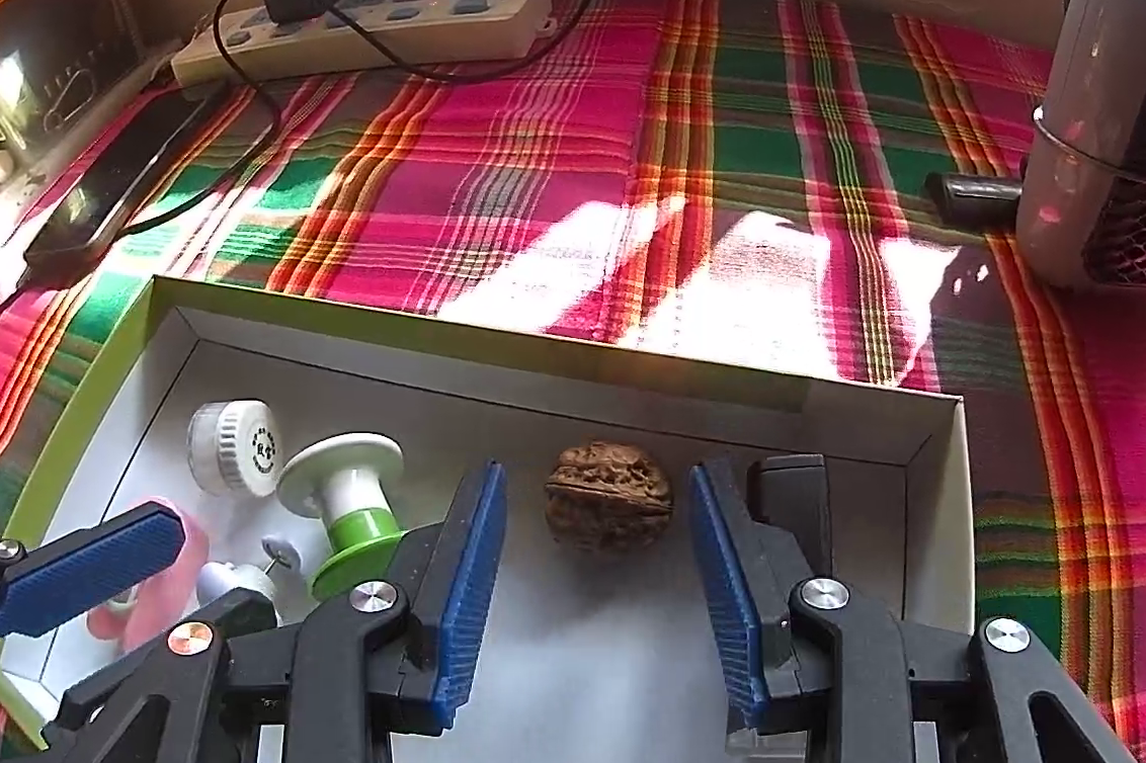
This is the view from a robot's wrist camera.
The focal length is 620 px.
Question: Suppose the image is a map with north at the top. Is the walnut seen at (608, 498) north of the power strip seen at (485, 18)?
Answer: no

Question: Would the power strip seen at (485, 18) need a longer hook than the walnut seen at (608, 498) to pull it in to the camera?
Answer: yes

